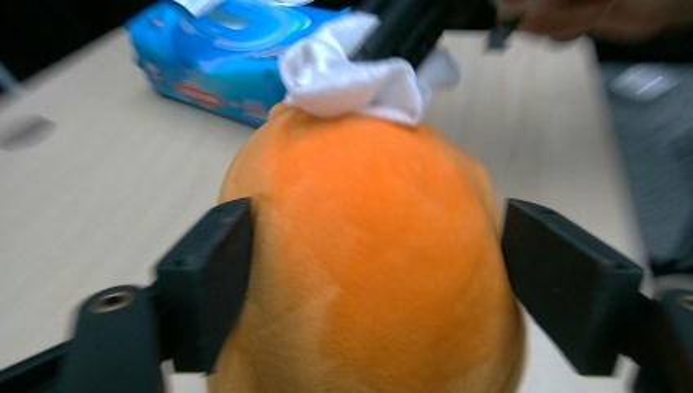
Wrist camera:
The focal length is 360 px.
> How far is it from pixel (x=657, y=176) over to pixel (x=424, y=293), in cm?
131.6 cm
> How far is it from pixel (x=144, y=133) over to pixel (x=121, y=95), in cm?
9.0 cm
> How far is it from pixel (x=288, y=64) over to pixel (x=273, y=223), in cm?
6.9 cm
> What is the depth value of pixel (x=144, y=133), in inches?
12.8 in
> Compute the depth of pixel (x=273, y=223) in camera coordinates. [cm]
8.5 cm
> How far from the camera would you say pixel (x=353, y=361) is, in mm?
74 mm
